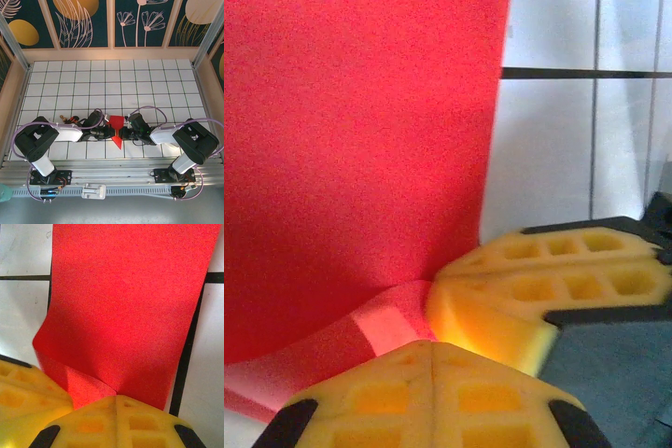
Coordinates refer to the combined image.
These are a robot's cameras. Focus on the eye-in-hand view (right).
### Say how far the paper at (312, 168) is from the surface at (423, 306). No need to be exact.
0.05 metres

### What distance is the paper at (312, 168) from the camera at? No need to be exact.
0.08 metres

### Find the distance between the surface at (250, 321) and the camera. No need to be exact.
0.07 metres

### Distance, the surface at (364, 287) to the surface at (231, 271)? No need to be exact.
0.03 metres

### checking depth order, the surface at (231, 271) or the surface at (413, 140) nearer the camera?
the surface at (231, 271)

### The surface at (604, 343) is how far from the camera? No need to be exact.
0.08 metres

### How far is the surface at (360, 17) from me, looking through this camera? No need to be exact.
0.08 metres

